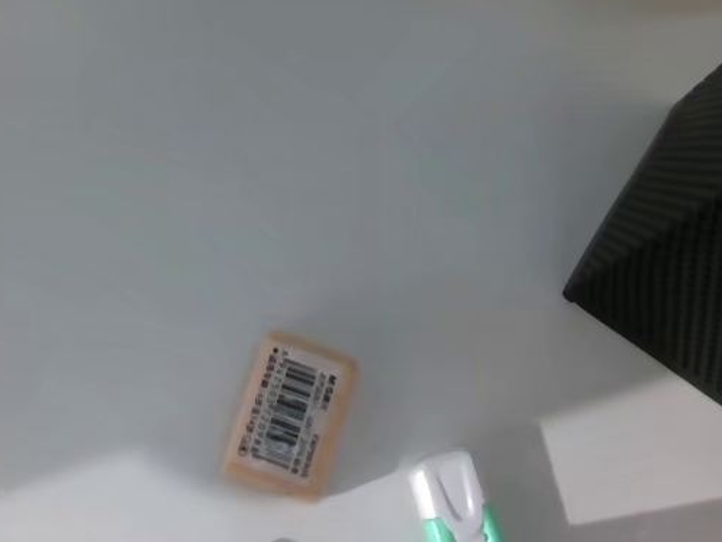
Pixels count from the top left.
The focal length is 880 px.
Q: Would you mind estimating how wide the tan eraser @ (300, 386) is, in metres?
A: Close to 0.022 m.
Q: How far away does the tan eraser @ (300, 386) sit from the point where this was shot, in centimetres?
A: It's 19.2 cm away.
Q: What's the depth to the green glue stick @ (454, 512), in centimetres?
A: The green glue stick @ (454, 512) sits about 18.8 cm away.
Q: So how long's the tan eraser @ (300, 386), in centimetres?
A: Roughly 3.3 cm.
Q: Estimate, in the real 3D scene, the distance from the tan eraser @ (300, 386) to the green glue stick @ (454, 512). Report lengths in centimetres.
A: Roughly 4.2 cm.
